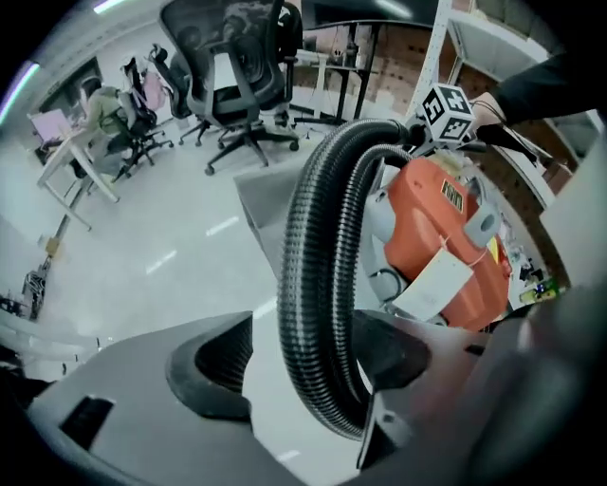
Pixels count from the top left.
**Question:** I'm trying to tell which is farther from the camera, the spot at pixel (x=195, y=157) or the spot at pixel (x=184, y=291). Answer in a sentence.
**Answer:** The spot at pixel (x=195, y=157) is further away.

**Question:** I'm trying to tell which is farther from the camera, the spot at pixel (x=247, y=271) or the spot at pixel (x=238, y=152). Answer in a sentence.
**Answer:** The spot at pixel (x=238, y=152) is further away.

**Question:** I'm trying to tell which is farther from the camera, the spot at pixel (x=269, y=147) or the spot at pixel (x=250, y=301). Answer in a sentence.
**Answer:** The spot at pixel (x=269, y=147) is further away.

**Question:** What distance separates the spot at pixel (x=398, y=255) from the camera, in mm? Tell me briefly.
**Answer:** Maybe 146 mm.

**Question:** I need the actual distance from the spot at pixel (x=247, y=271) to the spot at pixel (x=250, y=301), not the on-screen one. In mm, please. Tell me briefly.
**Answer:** About 120 mm apart.

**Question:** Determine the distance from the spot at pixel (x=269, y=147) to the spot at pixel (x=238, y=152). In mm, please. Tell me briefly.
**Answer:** 249 mm or so.

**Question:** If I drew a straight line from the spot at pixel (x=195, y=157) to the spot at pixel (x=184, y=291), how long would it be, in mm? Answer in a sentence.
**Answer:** It comes to 1143 mm.

